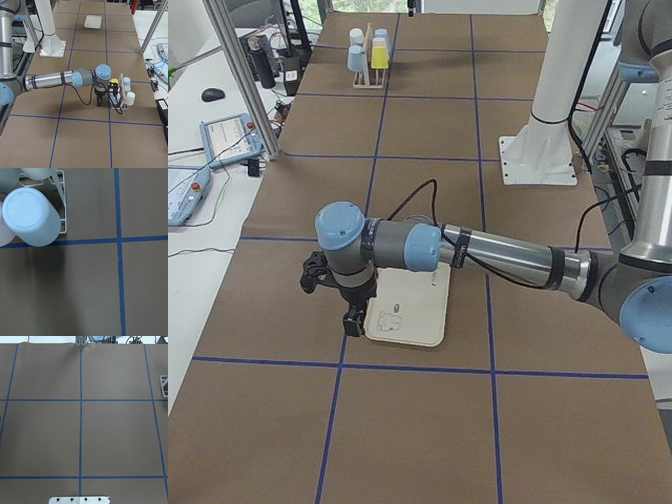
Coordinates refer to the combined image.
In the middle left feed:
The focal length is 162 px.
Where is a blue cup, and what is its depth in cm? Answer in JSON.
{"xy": [31, 216], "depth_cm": 19.2}
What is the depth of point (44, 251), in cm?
35.3
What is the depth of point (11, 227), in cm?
19.4
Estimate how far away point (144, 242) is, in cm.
34.6
